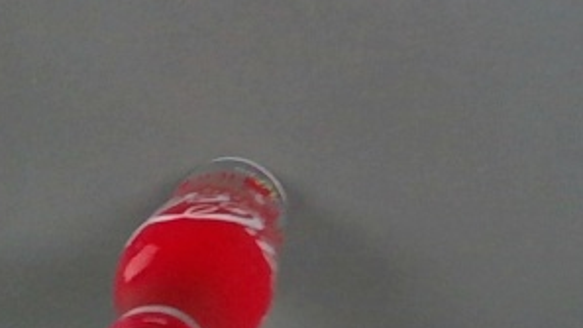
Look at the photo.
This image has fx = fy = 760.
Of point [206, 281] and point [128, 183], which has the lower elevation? Point [128, 183]
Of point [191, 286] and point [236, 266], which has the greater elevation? Point [191, 286]
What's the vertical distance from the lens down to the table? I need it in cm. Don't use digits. Thirty-five centimetres
